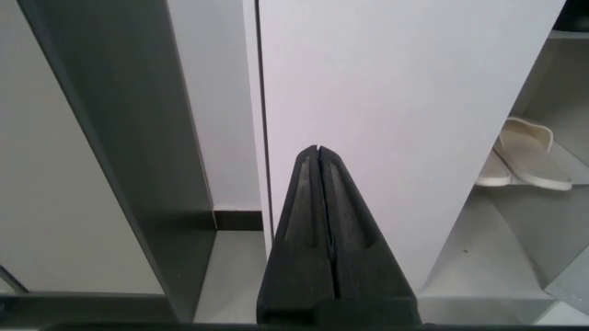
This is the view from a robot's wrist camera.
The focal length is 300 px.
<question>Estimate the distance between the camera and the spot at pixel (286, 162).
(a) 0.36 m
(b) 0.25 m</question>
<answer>a</answer>
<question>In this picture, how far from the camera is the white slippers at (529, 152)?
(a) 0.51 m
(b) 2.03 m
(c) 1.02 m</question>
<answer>a</answer>
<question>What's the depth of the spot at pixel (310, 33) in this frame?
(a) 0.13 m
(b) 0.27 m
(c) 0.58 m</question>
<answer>b</answer>
